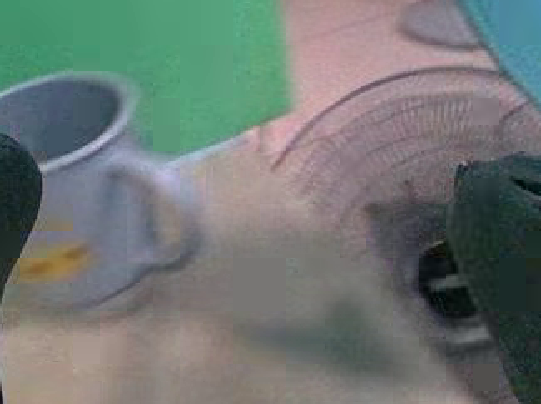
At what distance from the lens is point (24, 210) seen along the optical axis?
0.299 ft

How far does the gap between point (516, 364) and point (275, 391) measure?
0.633 ft

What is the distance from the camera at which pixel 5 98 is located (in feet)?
0.99

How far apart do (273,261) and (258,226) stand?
2.6 cm

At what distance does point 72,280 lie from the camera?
0.29m

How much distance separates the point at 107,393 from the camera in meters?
0.28

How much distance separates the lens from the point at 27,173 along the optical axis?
0.300 feet

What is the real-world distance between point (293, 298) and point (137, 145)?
0.10 meters

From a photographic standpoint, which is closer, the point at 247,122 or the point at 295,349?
the point at 295,349

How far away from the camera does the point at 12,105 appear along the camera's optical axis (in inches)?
12.00

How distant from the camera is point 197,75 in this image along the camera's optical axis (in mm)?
369

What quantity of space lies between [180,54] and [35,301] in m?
0.15

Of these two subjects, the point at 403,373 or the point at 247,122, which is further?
the point at 247,122

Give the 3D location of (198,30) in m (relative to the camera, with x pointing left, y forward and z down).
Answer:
(0.038, 0.355, -0.092)

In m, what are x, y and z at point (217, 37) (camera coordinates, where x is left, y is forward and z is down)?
(0.029, 0.362, -0.090)

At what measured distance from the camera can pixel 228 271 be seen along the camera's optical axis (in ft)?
1.06

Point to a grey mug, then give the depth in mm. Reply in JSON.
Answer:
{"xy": [70, 183], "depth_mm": 262}
